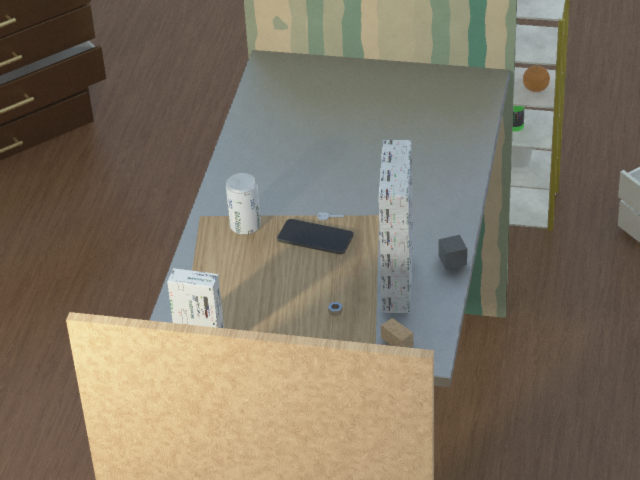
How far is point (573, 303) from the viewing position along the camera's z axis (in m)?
4.776

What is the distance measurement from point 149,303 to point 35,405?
17.87 inches

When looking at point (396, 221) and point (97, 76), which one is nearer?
point (396, 221)

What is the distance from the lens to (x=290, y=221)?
3826mm

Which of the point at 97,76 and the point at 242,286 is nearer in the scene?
the point at 242,286

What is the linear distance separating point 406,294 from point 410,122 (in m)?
0.634

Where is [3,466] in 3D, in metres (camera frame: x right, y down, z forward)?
(-0.779, 0.558, 4.423)

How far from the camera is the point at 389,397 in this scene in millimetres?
3094

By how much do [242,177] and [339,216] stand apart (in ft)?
0.761

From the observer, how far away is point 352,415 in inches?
123.68

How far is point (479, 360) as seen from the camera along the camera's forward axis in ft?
15.190

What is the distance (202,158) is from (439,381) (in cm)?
199.0

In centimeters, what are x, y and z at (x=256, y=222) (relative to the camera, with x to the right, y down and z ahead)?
(-13.4, -3.7, 380.1)

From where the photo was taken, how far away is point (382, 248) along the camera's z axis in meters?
3.499

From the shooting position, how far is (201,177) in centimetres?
524.6

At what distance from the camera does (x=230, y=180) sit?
3.758m

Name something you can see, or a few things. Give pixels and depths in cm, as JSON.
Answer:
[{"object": "phone", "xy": [315, 236], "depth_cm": 378.6}, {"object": "can", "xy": [243, 203], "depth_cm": 375.0}]

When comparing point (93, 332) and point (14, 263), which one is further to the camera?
point (14, 263)
